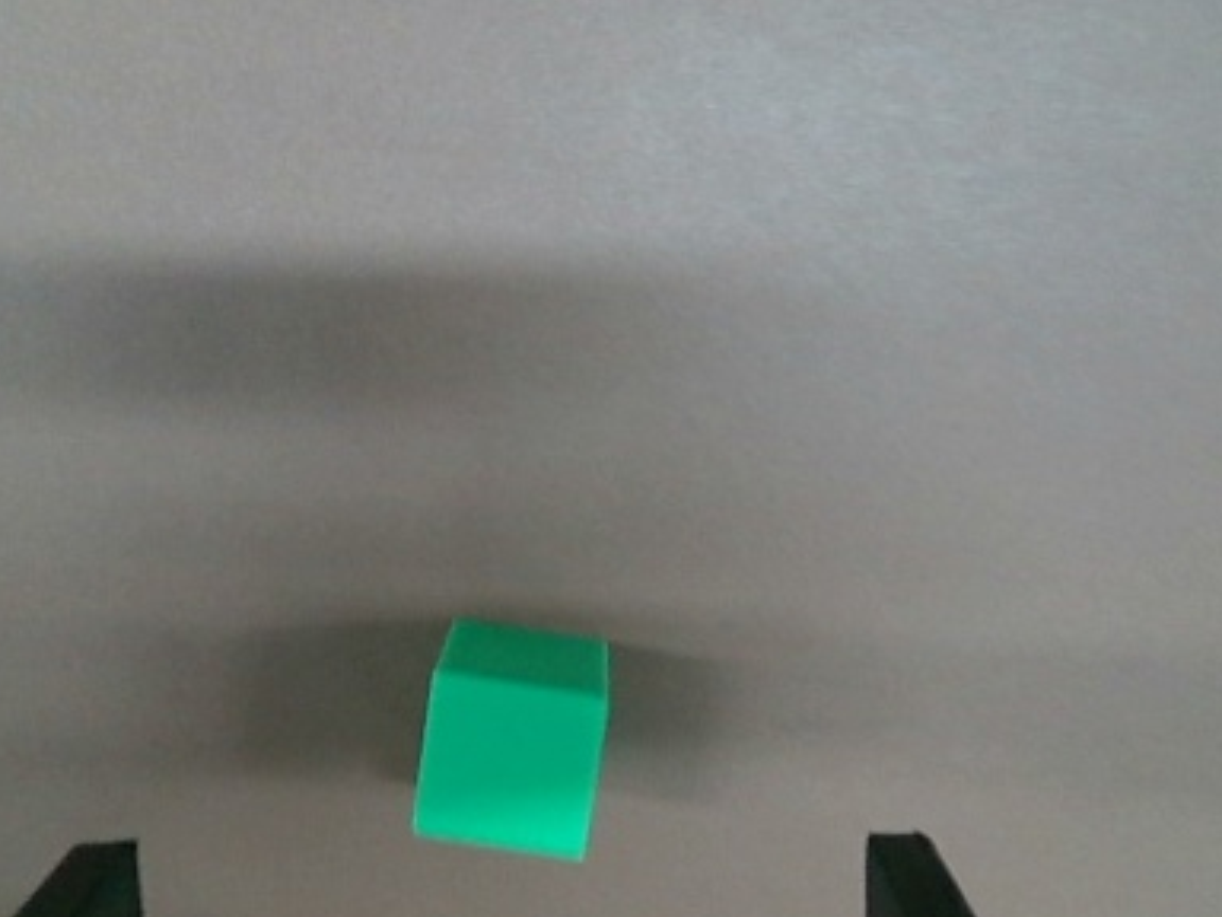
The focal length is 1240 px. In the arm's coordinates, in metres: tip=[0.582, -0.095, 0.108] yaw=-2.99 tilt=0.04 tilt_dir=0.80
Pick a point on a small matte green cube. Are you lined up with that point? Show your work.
Small matte green cube: pixel (520, 692)
Spot straight below the gripper: (548, 607)
Offset right in the picture ≈ -0.004 m
Offset up in the picture ≈ -0.008 m
Picture right, in the arm's axes = (cos(yaw), sin(yaw)) = (cos(-2.99), sin(-2.99)) = (-0.989, -0.151)
Picture up, in the arm's axes = (-sin(yaw), cos(yaw)) = (0.151, -0.989)
Move = offset right × picture right + offset up × picture up = -0.004 × (-0.989, -0.151) + (-0.008) × (0.151, -0.989) = (0.003, 0.009) m
Goal = tip + move = (0.582, -0.095) + (0.003, 0.009) = (0.585, -0.086) m
Distance to move = √(0.003² + 0.009²) = 0.009 m
Lined up (within 0.02 m)? 0.009 < 0.02, so yes
